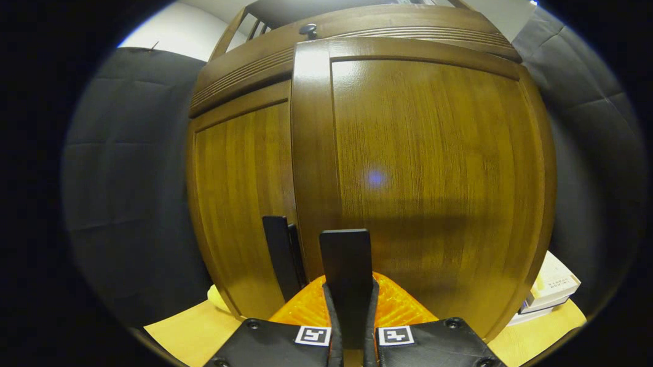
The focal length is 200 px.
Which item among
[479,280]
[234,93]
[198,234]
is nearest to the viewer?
[479,280]

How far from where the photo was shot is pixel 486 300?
0.495 feet

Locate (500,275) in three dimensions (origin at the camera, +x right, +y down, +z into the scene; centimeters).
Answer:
(20.7, 12.8, 14.4)

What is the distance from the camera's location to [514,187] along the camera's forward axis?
5.42 inches

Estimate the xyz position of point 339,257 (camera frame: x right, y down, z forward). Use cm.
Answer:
(0.7, 5.0, 11.0)

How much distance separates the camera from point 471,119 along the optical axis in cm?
14.9

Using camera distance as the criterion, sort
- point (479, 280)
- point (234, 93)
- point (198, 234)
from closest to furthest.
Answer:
point (479, 280) → point (234, 93) → point (198, 234)

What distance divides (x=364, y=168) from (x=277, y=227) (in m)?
0.11

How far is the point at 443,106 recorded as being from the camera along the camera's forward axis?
158 mm

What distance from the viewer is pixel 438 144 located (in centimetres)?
16.4

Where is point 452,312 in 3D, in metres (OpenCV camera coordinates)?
(0.156, 0.193, 0.164)

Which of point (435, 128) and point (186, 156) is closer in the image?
point (435, 128)

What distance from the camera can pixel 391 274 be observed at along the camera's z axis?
0.601 ft

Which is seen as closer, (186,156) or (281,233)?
(281,233)

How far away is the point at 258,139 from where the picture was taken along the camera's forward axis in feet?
0.77

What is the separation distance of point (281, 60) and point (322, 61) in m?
0.08

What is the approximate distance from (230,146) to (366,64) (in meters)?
0.21

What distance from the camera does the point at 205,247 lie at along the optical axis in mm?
299

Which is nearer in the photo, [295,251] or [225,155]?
[295,251]

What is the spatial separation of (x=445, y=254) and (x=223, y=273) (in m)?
0.36

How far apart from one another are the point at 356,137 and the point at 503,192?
16.9 centimetres

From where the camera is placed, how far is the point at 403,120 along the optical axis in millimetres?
171

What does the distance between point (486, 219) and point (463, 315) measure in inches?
6.53
